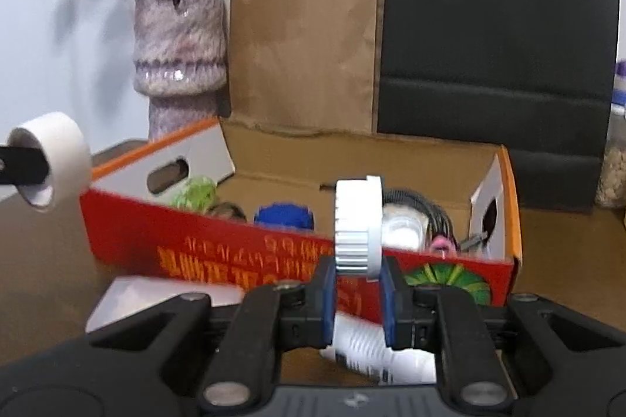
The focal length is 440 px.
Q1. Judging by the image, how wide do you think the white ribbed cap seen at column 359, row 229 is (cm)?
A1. 1.4 cm

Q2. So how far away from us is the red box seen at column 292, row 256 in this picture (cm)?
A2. 25.6 cm

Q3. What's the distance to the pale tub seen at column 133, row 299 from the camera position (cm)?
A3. 22.0 cm

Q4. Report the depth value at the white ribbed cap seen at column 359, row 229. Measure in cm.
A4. 13.2 cm

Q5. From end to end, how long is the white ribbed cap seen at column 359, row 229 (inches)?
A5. 1.2 in

